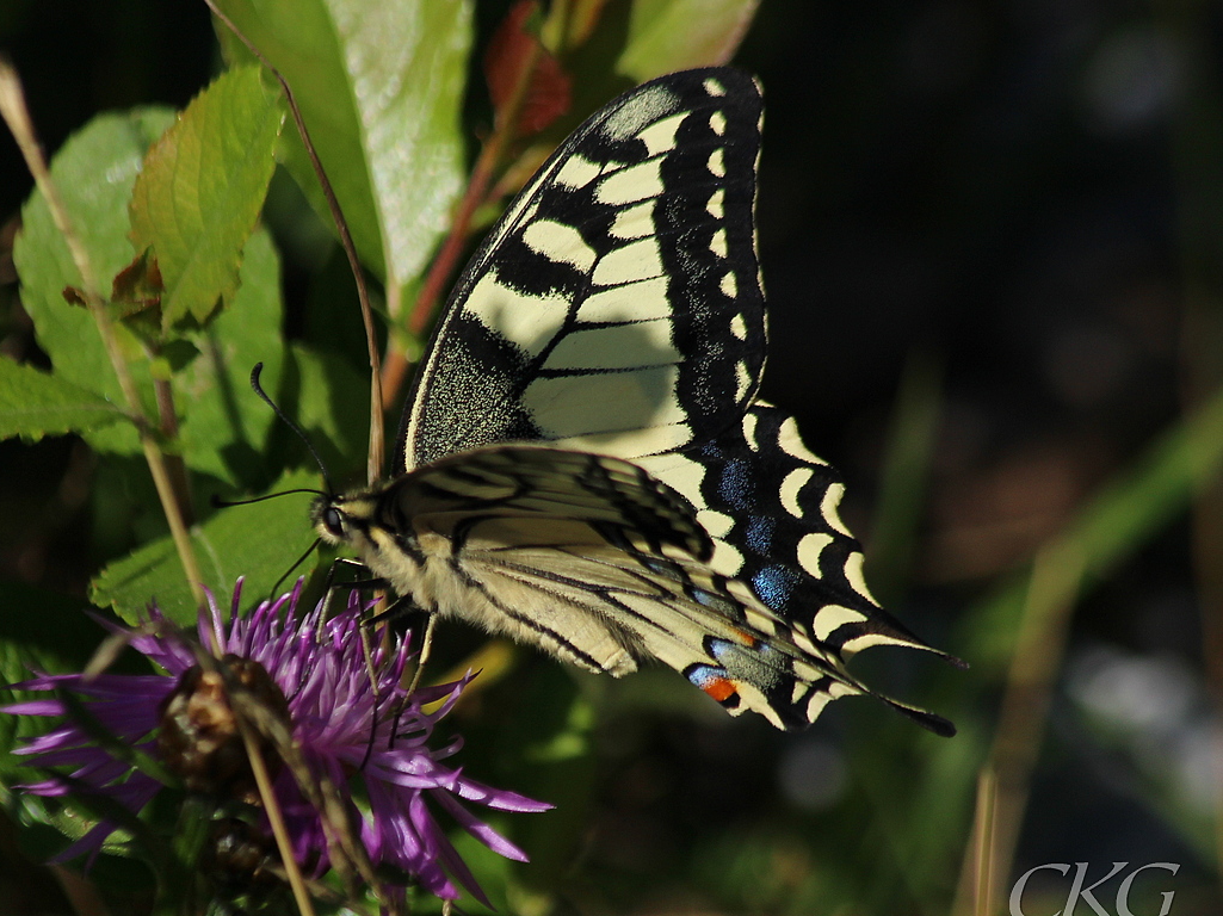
please estimate depth for the sunlit leaf at pixel 106,248
=> About 13.5 cm
Please verify whether the lens is less than 8.2 cm from the purple knapweed flower. Yes or no?
=> No
Quick check: how far is the swallowtail butterfly at pixel 629,429 from the purple knapweed flower at pixel 321,722?
=> About 4.0 cm
Please tell me the depth of the swallowtail butterfly as seen from the camera.
=> About 15.5 cm
What is the distance between the camera and the spot at 263,282?
=> About 13.8 cm
does the spot at 691,422 exceed 30 cm in distance from the camera
Yes or no?
=> No
Say which is more distant from the camera: the spot at 604,19 or the spot at 202,147.
=> The spot at 604,19
